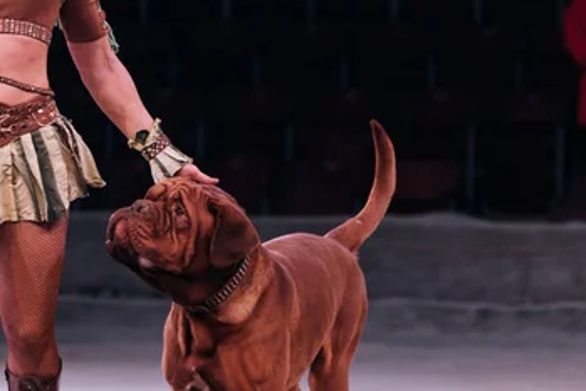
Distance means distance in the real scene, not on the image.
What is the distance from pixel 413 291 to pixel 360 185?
318cm

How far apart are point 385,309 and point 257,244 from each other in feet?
30.8

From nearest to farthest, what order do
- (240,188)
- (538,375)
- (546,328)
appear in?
1. (538,375)
2. (546,328)
3. (240,188)

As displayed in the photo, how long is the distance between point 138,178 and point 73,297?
304 centimetres

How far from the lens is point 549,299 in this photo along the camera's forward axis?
17.6 meters

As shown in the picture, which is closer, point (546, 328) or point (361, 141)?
point (546, 328)

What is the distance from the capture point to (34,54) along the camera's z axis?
792cm

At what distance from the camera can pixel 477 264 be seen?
17.7 metres

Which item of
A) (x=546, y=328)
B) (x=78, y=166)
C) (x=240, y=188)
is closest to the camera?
(x=78, y=166)

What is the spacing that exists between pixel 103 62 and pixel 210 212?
42 centimetres

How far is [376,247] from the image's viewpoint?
58.2 feet

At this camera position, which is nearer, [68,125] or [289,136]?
[68,125]

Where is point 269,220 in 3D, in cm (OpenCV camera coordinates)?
(-10, 11, 1756)

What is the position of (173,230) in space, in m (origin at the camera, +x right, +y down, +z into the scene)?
(-0.25, 0.07, 8.30)

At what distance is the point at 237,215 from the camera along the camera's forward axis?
834 cm

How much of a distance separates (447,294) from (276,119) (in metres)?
4.29

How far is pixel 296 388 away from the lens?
9.16m

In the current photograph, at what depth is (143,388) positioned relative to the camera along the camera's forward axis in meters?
13.1

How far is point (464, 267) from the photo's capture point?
17.7m

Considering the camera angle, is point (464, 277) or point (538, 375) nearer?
point (538, 375)

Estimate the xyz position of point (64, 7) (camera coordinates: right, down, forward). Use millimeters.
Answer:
(-478, -394, 8324)

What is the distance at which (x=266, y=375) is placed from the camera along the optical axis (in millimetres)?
8372

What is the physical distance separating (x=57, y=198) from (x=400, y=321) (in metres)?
9.87
